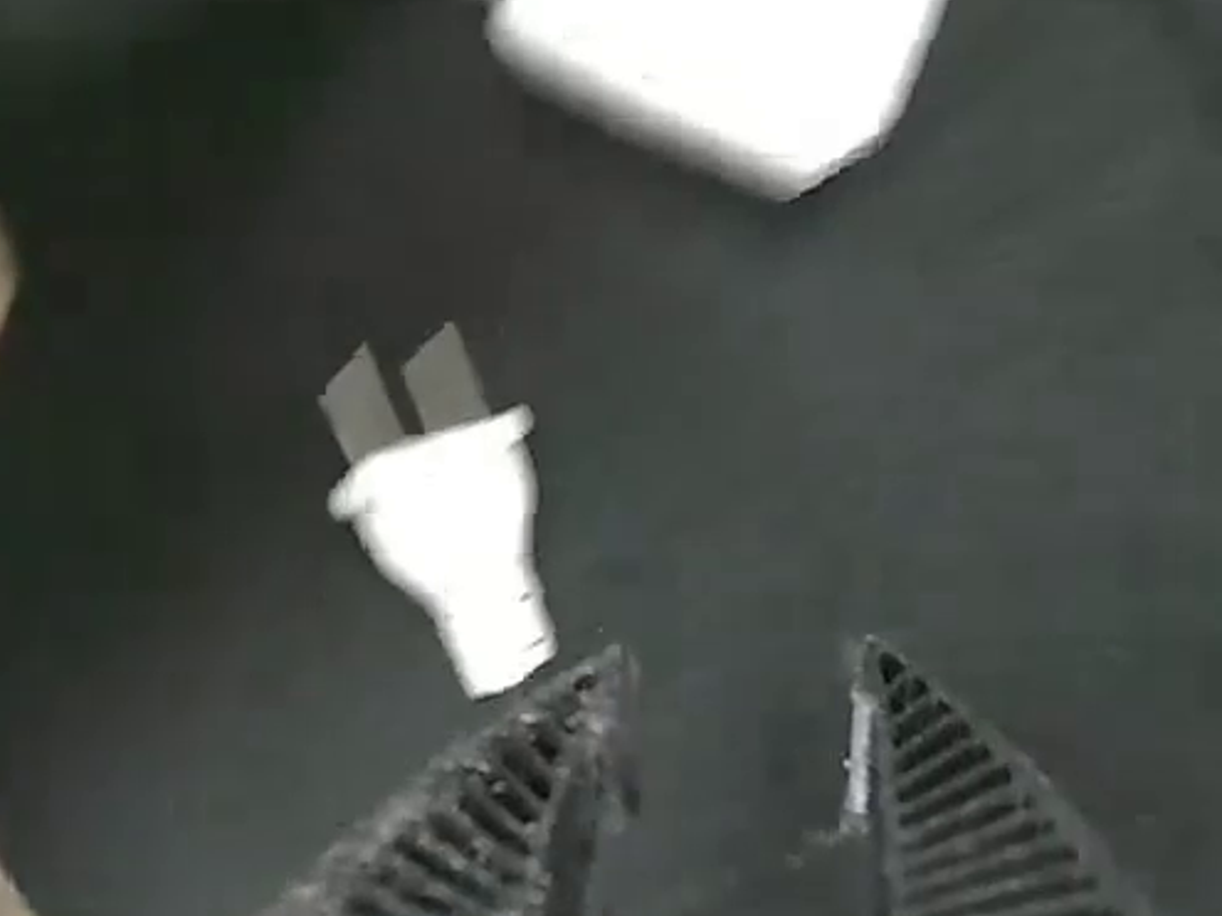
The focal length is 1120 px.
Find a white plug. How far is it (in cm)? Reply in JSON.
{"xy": [438, 504], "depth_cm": 17.5}
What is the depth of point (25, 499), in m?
0.169
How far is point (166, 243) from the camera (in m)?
0.168
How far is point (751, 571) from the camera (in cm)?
18.0
